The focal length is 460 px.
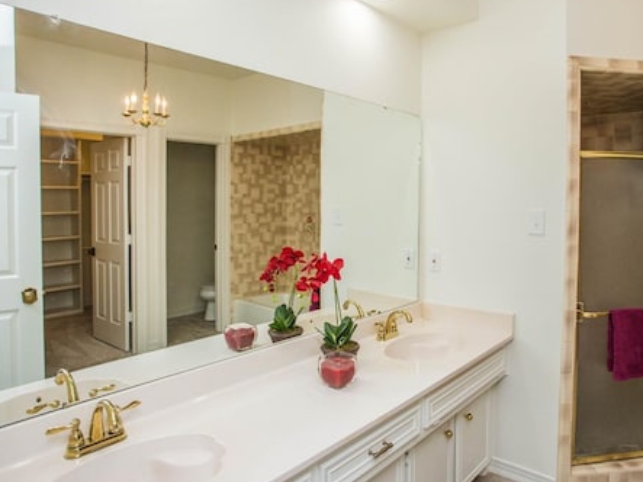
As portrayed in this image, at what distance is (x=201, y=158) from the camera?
1679mm

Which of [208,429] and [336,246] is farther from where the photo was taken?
[336,246]

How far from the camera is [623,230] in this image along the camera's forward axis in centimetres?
212

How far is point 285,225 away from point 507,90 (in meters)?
1.30

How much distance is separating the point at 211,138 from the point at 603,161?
181 cm

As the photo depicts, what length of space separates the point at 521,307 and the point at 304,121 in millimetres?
1386

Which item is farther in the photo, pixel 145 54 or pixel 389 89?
pixel 389 89

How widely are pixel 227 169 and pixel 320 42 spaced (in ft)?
2.36

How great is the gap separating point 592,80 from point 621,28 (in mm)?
275

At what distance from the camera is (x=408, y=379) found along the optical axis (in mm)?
1701

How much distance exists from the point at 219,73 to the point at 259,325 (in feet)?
3.11

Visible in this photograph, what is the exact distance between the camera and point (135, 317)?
1.55 m

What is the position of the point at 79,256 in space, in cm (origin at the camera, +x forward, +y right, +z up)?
(139, -68, -4)

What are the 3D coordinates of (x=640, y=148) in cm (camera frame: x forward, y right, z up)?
(284, 215, 62)

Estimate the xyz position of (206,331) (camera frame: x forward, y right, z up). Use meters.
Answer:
(1.72, -0.40, -0.32)

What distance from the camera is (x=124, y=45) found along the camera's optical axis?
142 centimetres

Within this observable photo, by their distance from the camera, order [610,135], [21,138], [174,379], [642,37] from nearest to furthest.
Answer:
[21,138]
[174,379]
[642,37]
[610,135]

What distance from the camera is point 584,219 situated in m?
2.14

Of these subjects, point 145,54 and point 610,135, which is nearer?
point 145,54

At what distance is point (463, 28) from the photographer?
7.65ft

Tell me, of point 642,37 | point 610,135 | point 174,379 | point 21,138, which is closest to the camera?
point 21,138

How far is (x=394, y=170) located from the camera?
98.5 inches

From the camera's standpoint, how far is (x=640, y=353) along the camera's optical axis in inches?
84.2
